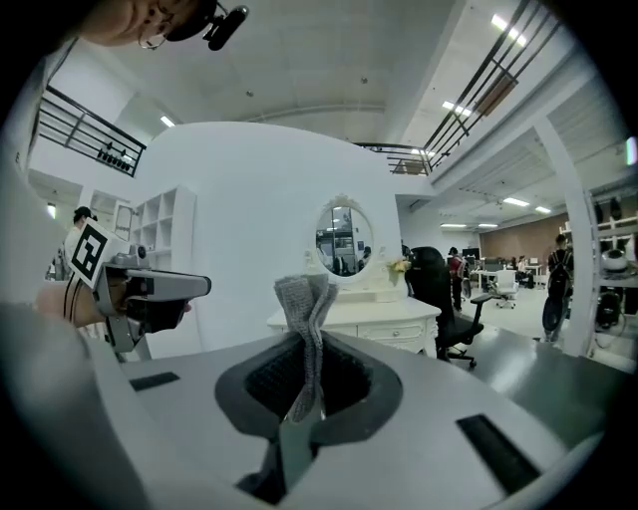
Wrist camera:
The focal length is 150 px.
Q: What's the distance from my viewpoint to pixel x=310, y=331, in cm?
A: I'd estimate 9.6 cm.
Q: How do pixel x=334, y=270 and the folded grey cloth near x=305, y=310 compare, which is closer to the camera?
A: The nearer one is the folded grey cloth near x=305, y=310.
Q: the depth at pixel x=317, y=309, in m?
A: That's 0.099 m.
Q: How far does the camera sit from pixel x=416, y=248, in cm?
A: I'd say 108.6 cm.
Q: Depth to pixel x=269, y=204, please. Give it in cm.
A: Maybe 122.8 cm.
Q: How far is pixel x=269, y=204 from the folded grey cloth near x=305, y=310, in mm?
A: Roughly 1298 mm in a straight line.
